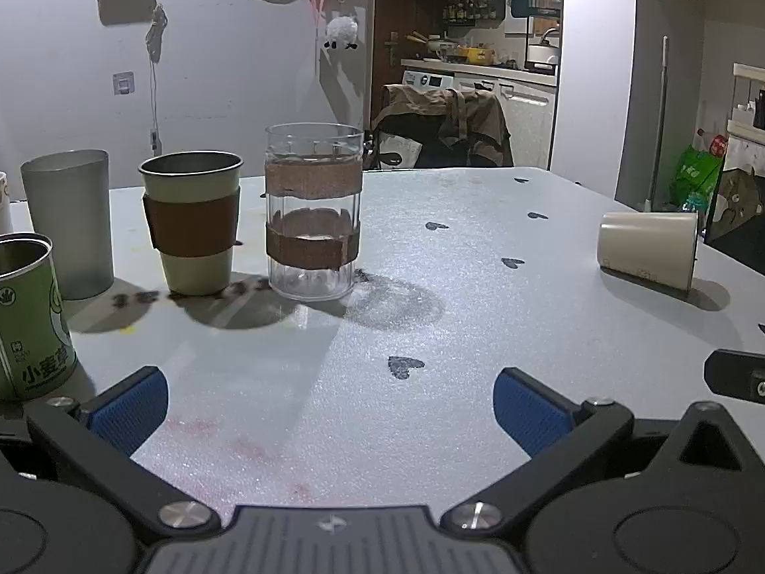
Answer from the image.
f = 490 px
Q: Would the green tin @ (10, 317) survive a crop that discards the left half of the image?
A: No
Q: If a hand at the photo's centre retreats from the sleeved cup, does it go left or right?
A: Right
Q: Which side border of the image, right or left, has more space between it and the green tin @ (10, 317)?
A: Right
